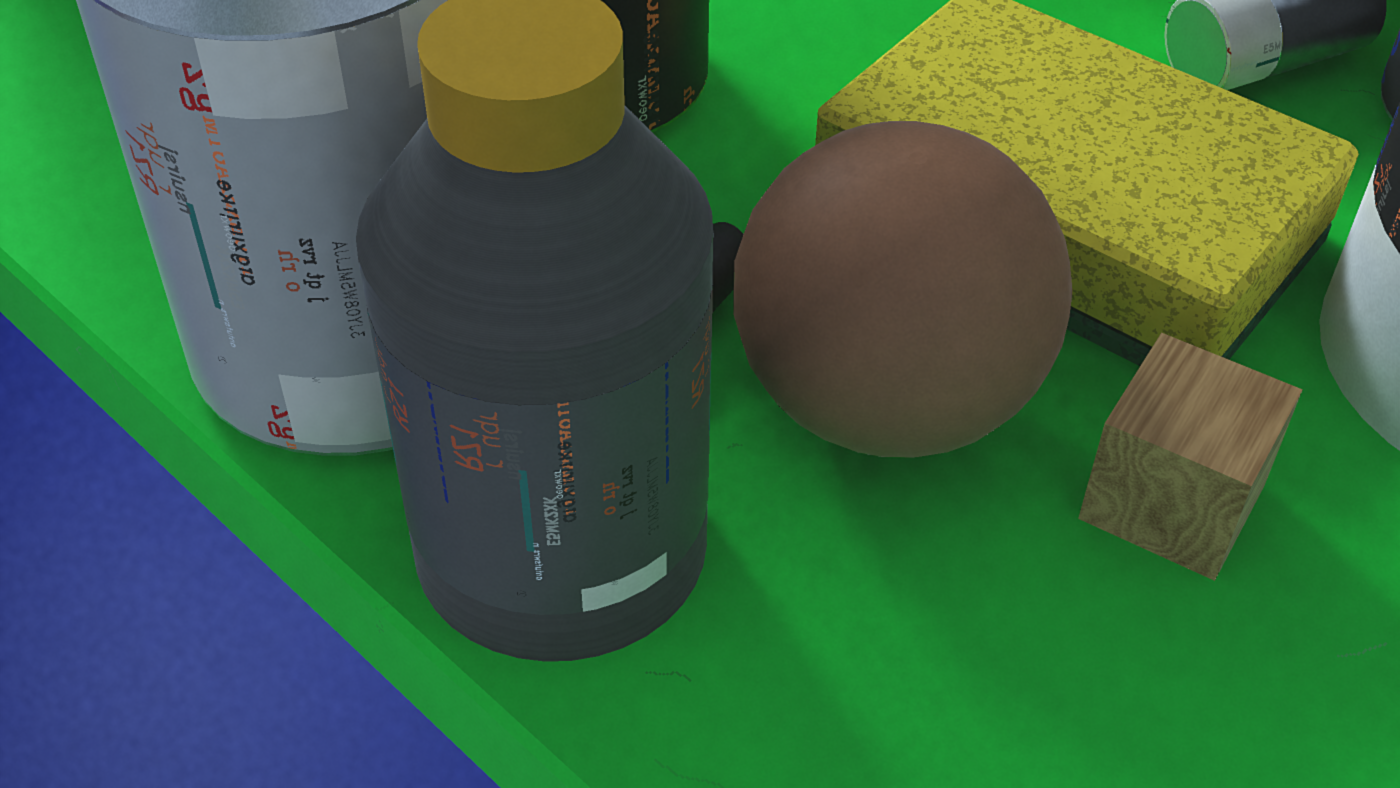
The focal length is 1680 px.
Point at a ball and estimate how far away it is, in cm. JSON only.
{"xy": [902, 289], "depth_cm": 30.1}
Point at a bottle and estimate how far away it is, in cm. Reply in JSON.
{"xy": [542, 336], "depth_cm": 25.3}
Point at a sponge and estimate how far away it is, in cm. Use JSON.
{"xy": [1122, 168], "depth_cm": 37.0}
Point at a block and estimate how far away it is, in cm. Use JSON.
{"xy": [1187, 454], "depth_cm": 31.2}
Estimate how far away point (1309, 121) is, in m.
0.43
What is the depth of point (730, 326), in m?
0.37
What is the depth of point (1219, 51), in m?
0.42
